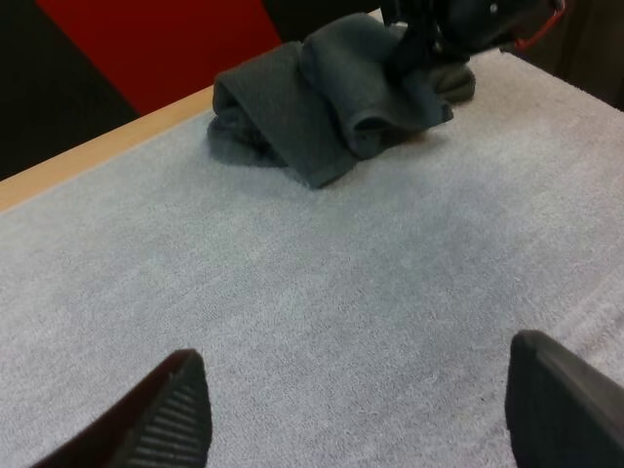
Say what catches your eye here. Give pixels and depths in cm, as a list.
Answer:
- towel [331,97]: 52.8 cm

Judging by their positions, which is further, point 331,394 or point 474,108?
point 474,108

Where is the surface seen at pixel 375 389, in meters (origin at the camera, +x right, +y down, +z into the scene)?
(0.034, 0.097, 0.400)

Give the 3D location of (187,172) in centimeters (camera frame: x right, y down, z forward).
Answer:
(-12.5, -6.6, 54.2)

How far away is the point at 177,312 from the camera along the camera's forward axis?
17.58 inches

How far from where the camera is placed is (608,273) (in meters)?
0.452

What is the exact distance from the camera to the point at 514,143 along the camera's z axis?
549 mm

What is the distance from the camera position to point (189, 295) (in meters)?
0.456

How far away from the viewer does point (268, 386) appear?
40.4 centimetres

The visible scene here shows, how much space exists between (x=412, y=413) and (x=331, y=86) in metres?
0.290

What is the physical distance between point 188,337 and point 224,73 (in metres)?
0.251

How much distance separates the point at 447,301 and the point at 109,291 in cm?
25.8

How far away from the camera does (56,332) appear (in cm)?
43.9

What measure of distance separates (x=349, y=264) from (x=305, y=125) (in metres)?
0.142

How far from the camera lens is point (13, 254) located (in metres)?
0.489

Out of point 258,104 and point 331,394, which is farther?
point 258,104

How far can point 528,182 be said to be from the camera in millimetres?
516
